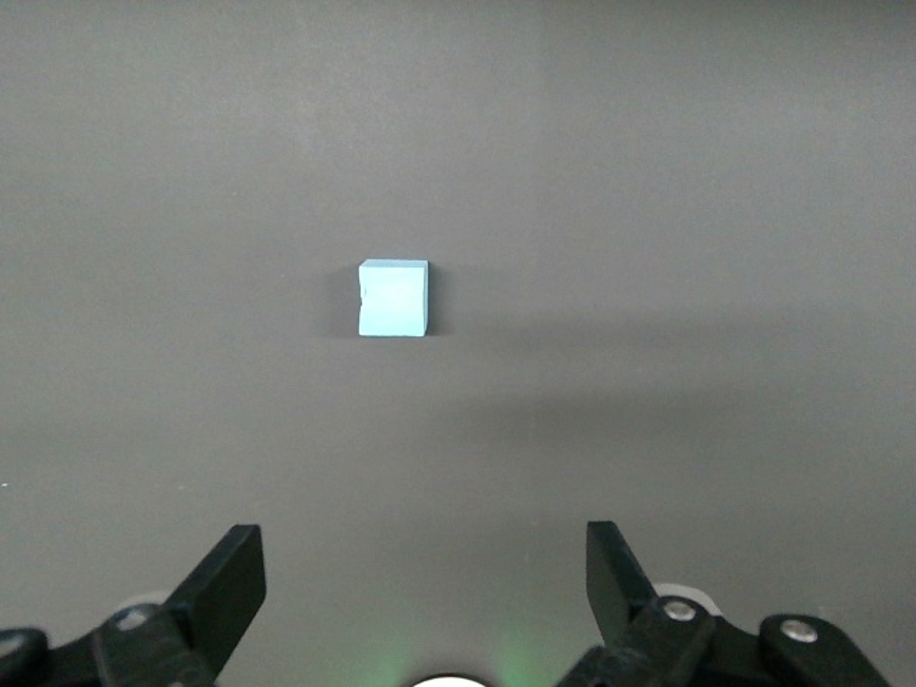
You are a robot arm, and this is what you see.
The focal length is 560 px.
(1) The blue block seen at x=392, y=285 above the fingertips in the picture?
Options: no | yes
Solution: yes
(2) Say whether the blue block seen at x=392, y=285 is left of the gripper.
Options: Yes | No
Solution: Yes
